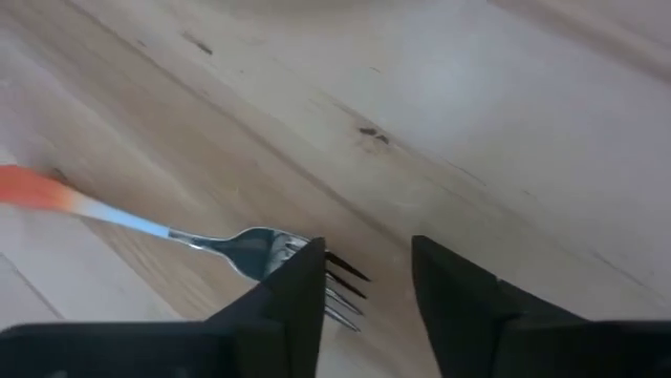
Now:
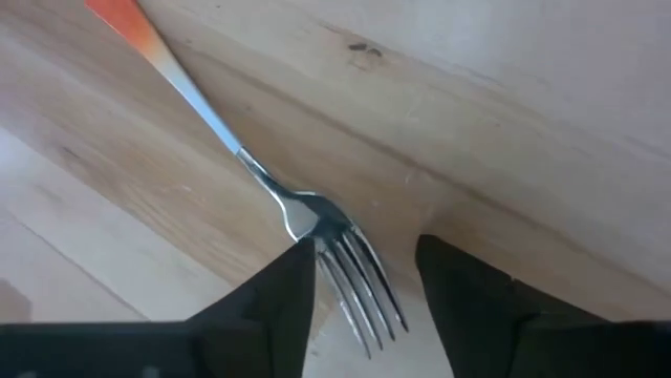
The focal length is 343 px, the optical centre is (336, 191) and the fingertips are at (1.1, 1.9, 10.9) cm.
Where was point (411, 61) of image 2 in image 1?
[415, 153]
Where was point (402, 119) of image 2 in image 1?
[399, 204]
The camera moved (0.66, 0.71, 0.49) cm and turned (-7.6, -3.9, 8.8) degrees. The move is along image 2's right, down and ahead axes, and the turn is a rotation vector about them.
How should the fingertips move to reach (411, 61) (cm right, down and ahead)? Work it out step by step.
Same point in image 1: (415, 153)
Lens distortion: small
Without the rotation = (415, 153) rotated by (7.6, 3.9, -8.8) degrees = (432, 91)
Shift in y = 91 − 61 = 30 px
Pixels from centre = 91 − 191 = -100 px
Depth = (focal length × move down − pixels from centre × move ahead) ÷ shift = (343 × 0.71 − (-100) × 0.49) ÷ 30 = (243.53 − (-49)) ÷ 30 = 292.53 ÷ 30 = 9.8 cm
Right of the camera = (x − centre x) × depth ÷ focal length = (411 − 336) × 9.8 ÷ 343 = 2.1 cm
Down from the camera = (y − centre y) × depth ÷ focal length = (61 − 191) × 9.8 ÷ 343 = -3.7 cm
Offset = (right, down, depth) − fingertips = (2.1, -3.7, 9.8) − (1.1, 1.9, 10.9) = (1.0, -5.6, -1.1) cm
Would the fingertips close on that exact spot? no
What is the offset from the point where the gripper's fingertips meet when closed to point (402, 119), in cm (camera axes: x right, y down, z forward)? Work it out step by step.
Same point in image 1: (399, 204)
Lens distortion: small
Without the rotation = (399, 204) rotated by (7.6, 3.9, -8.8) degrees = (422, 147)
Shift in y = 147 − 119 = 28 px
Pixels from centre = 147 − 191 = -44 px
Depth = (focal length × move down − pixels from centre × move ahead) ÷ shift = (343 × 0.71 − (-44) × 0.49) ÷ 28 = (243.53 − (-21.56)) ÷ 28 = 265.09 ÷ 28 = 9.5 cm
Right of the camera = (x − centre x) × depth ÷ focal length = (402 − 336) × 9.5 ÷ 343 = 1.8 cm
Down from the camera = (y − centre y) × depth ÷ focal length = (119 − 191) × 9.5 ÷ 343 = -2.0 cm
Offset = (right, down, depth) − fingertips = (1.8, -2.0, 9.5) − (1.1, 1.9, 10.9) = (0.7, -3.9, -1.4) cm
Would the fingertips close on that exact spot? no
